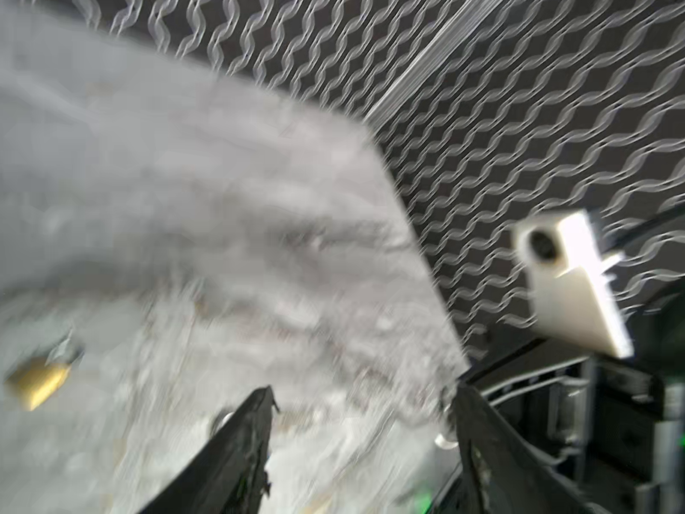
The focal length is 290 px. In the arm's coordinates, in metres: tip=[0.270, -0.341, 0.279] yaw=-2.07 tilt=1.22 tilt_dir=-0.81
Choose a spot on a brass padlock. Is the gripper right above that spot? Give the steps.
Brass padlock: pixel (40, 375)
Going straight down, the gripper lands at: (169, 449)
Offset right in the image ≈ -0.105 m
Offset up in the image ≈ 0.040 m
Image right, in the arm's axes = (cos(yaw), sin(yaw)) = (cos(-2.07), sin(-2.07)) = (-0.479, -0.878)
Image up, in the arm's axes = (-sin(yaw), cos(yaw)) = (0.878, -0.479)
Move = offset right * image right + offset up * image up = -0.105 * (-0.479, -0.878) + 0.040 * (0.878, -0.479) = (0.085, 0.073) m
New position = tip + move = (0.270, -0.341) + (0.085, 0.073) = (0.355, -0.268) m
Length of the move = sqrt(0.085^2 + 0.073^2) = 0.112 m
Lined up (within 0.02 m)? 0.112 >= 0.02, so no
